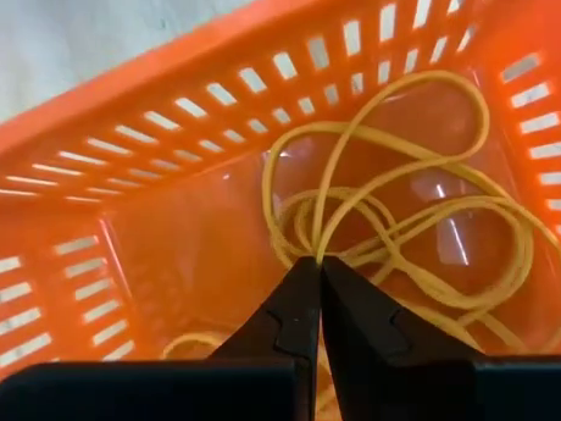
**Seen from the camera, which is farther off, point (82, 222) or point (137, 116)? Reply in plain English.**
Point (82, 222) is further.

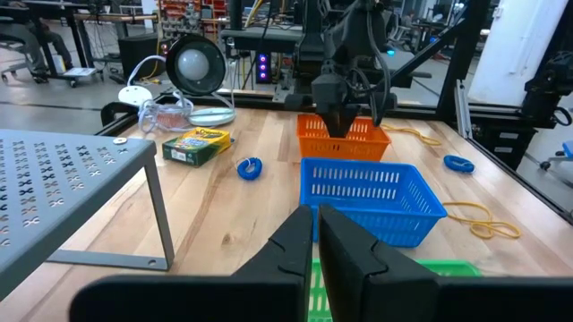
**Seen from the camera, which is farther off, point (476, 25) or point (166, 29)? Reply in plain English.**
Point (166, 29) is further.

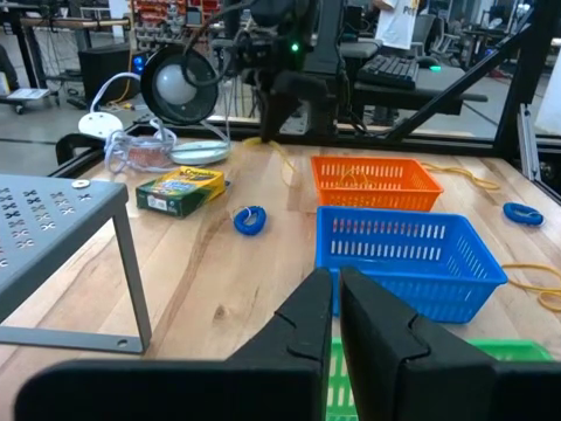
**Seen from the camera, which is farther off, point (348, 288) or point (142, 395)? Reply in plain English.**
Point (348, 288) is further.

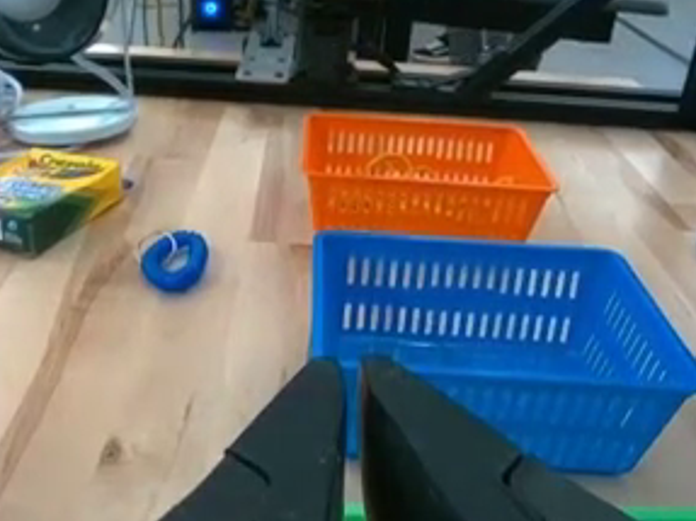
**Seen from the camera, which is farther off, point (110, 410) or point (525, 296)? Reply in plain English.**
Point (525, 296) is further.

